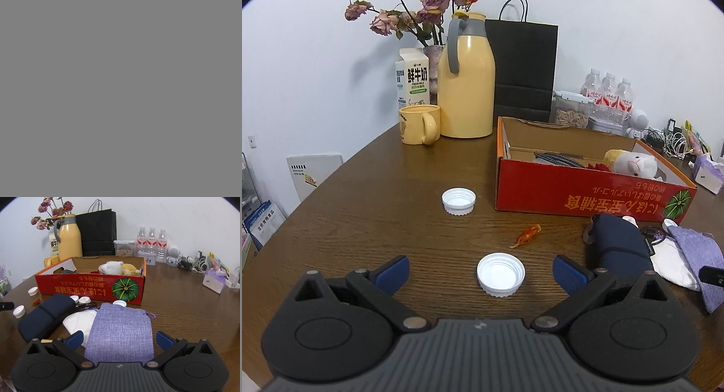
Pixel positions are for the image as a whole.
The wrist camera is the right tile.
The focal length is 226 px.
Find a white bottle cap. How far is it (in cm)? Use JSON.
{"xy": [500, 278], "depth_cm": 18.4}
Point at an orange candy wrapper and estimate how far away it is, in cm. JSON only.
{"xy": [528, 235], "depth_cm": 23.4}
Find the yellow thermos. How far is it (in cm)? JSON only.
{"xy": [466, 81], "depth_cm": 44.6}
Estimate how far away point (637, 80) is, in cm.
58.6
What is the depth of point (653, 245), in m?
0.215
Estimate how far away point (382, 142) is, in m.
0.498
